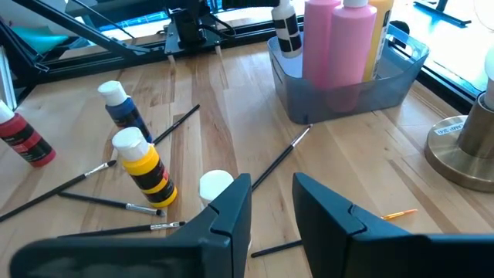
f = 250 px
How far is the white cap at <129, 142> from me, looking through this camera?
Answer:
227 mm
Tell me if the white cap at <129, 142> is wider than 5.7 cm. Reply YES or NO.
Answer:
NO
